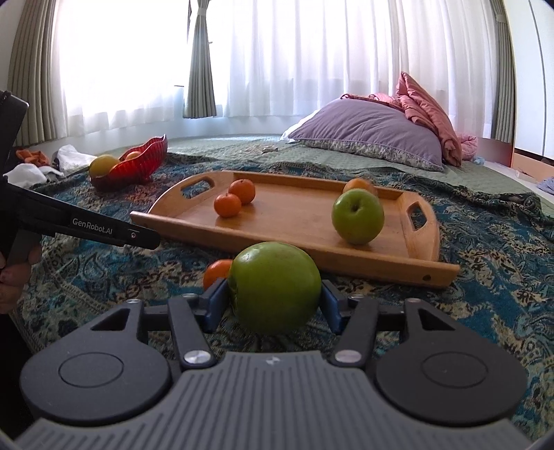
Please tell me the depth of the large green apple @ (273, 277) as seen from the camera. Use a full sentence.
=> The image puts the large green apple @ (273, 277) at a depth of 0.115 m.
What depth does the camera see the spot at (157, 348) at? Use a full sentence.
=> The camera sees the spot at (157, 348) at a depth of 0.139 m.
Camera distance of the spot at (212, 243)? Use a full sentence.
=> Relative to the camera, the spot at (212, 243) sits at a depth of 0.265 m.
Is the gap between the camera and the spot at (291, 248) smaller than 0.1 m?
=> No
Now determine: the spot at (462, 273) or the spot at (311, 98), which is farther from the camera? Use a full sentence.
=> Of the pair the spot at (462, 273) and the spot at (311, 98), the one farther out is the spot at (311, 98).
